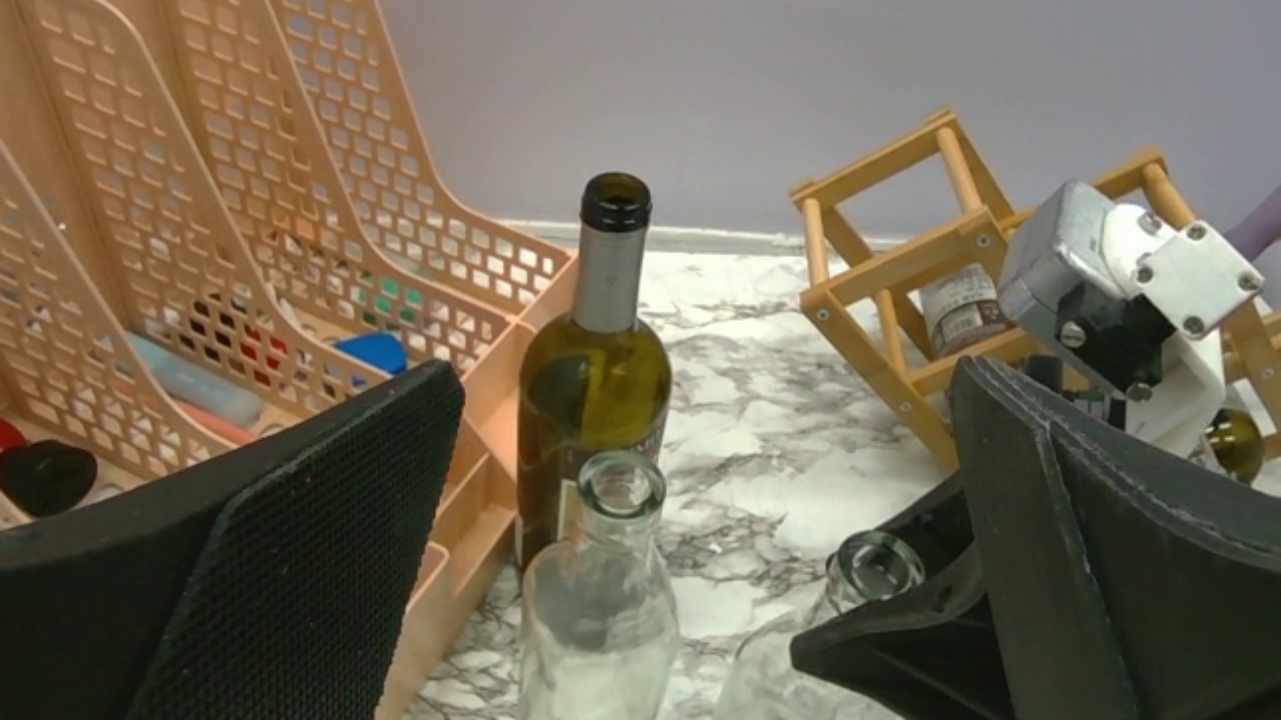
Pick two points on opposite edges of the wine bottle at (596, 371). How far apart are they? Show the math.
Actual span ≈ 7.0 cm
Edge pixels: (520, 369), (671, 374)
Span in the image = √((671 − 520)² + (374 − 369)²) = 151 px
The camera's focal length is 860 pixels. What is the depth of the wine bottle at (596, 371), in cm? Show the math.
Depth = focal length × actual span / span in the image = 860 × 7.0 / 151 = 39.9 cm
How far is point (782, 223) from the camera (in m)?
0.848
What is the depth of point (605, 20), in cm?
68.1
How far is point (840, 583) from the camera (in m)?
0.286
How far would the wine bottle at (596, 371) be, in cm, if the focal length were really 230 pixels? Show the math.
Depth = focal length × actual span / span in the image = 230 × 7.0 / 151 = 10.7 cm
